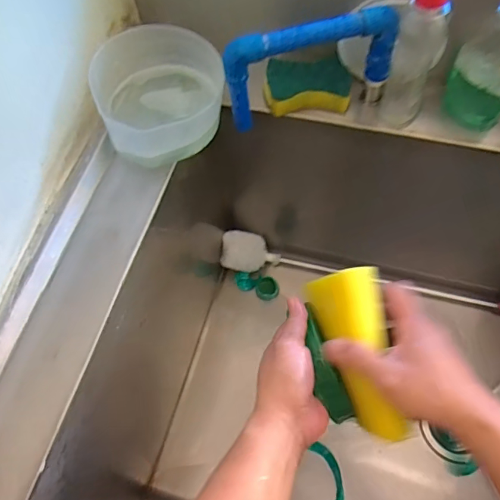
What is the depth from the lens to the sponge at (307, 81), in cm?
52.8
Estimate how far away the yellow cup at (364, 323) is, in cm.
40.1
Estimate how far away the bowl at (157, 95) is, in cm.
49.2
